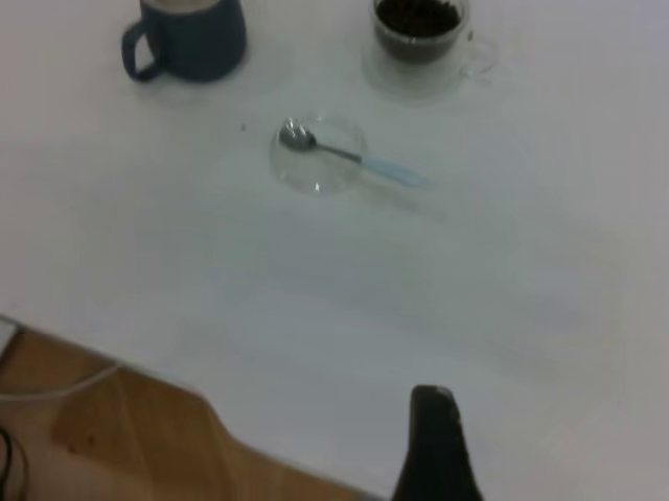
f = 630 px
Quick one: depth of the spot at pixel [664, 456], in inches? 18.0 inches
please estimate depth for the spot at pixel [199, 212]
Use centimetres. 54.4 centimetres
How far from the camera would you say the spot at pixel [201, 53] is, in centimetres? 56.9 centimetres
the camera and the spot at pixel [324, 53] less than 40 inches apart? yes
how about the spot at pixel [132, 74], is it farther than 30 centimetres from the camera yes
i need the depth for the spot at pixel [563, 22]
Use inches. 25.6 inches
